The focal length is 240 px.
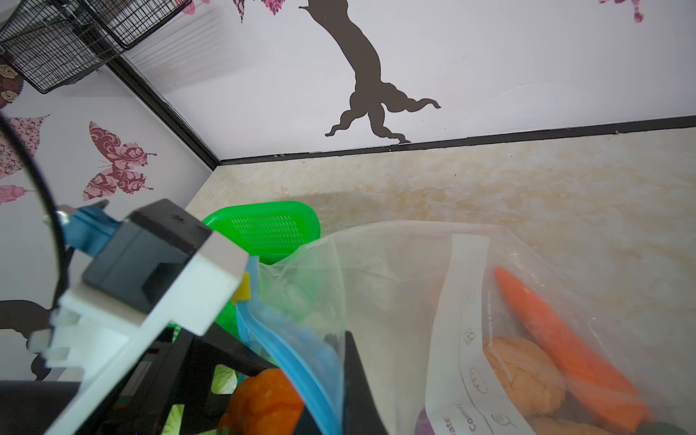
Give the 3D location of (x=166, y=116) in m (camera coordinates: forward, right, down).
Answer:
(0.691, -0.486, -0.239)

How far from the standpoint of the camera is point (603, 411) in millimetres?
187

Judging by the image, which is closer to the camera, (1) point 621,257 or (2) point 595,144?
(1) point 621,257

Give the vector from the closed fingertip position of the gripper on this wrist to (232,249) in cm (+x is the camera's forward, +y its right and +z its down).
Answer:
(1.0, -4.4, -3.3)

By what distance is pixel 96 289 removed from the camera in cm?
8.5

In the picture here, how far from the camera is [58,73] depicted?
1.652 ft

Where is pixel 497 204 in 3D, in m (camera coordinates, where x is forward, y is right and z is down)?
(0.338, 0.221, -0.003)

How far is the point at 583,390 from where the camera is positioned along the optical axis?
20.0 centimetres

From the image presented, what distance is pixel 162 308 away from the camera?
0.090 meters

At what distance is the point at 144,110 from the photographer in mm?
661

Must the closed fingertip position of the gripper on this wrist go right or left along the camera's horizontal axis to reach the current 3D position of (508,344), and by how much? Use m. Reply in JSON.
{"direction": "right", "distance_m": 0.160}

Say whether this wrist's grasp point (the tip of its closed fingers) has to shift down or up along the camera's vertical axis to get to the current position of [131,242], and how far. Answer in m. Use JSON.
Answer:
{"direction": "up", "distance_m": 0.039}

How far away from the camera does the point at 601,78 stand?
0.333 meters

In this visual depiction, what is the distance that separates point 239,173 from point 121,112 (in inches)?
12.35

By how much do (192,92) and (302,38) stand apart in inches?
14.33

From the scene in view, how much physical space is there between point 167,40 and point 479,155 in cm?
66.8

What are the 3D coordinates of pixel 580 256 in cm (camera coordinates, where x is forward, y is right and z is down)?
(26.6, 26.5, 5.1)

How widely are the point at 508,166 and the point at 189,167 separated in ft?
2.704

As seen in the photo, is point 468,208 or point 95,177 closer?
point 468,208

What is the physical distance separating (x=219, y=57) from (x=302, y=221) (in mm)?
412

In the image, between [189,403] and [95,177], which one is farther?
[95,177]

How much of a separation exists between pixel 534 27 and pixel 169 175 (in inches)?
34.09

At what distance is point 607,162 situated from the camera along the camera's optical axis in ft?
1.017

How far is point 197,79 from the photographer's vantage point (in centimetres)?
58.8

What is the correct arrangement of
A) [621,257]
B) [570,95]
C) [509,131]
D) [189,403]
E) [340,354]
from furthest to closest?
[509,131]
[570,95]
[621,257]
[189,403]
[340,354]

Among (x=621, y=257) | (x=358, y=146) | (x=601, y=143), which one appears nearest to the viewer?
(x=621, y=257)

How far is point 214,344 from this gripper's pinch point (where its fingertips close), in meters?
0.100
